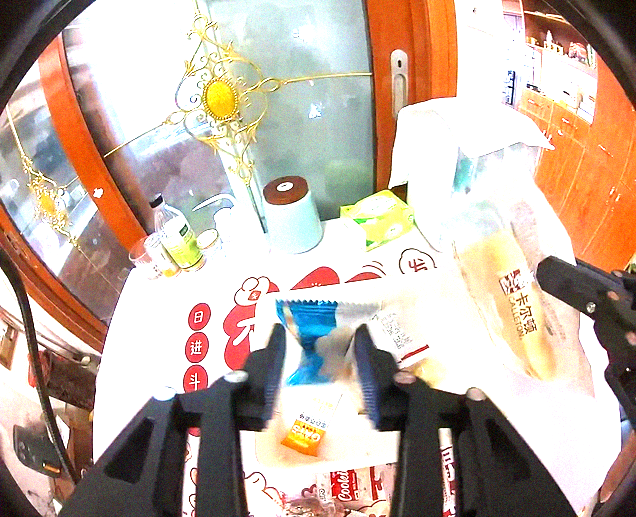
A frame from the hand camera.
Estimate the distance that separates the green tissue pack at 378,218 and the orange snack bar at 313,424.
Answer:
14 inches
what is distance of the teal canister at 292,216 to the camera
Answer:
17 inches
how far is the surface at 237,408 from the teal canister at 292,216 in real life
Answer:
15 inches
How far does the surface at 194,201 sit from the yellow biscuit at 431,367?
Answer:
22 inches
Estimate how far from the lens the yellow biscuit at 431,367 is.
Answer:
12 inches
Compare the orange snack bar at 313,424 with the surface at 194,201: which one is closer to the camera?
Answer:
the orange snack bar at 313,424
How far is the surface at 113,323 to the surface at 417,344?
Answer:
26 inches
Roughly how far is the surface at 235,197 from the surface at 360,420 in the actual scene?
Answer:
19 inches
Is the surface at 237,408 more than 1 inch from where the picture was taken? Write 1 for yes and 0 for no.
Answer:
1
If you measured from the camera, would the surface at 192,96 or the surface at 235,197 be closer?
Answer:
the surface at 192,96
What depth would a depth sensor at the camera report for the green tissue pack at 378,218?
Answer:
18 inches
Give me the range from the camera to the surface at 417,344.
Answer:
12 inches
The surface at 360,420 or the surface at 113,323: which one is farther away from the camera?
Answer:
the surface at 113,323
